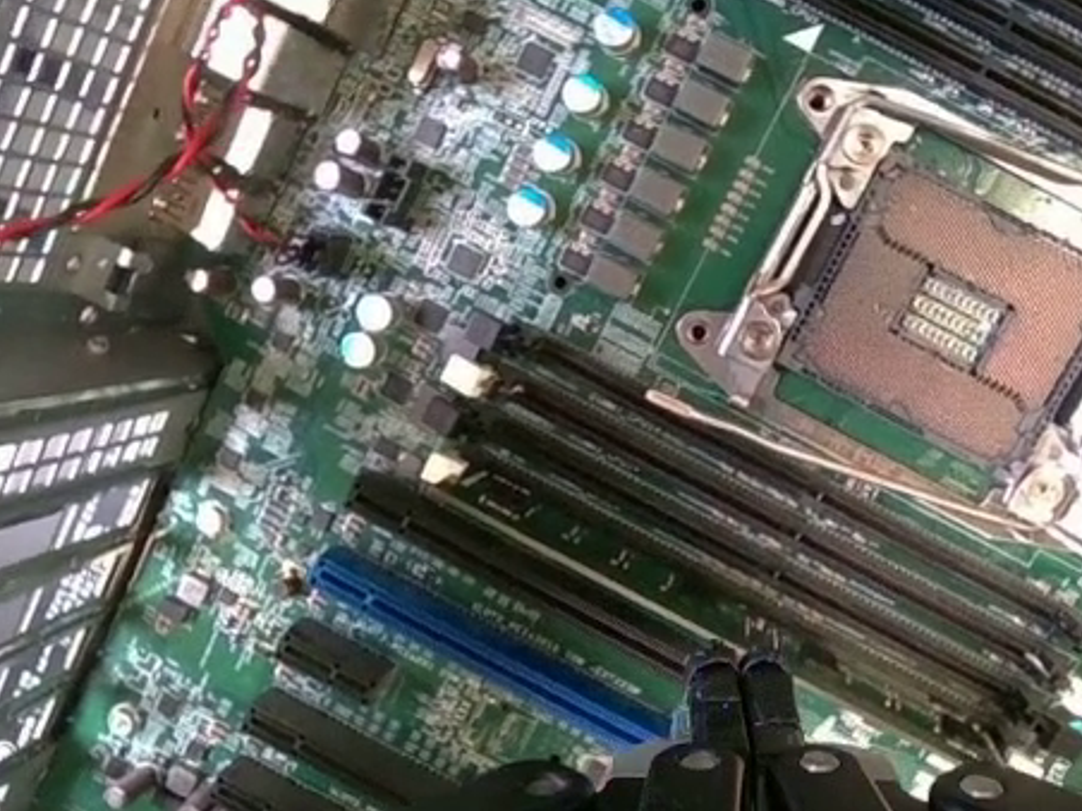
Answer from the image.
Tell me the width of the processor socket at (953, 319) in the real world.
A) 1 cm
B) 6 cm
C) 3 cm
B
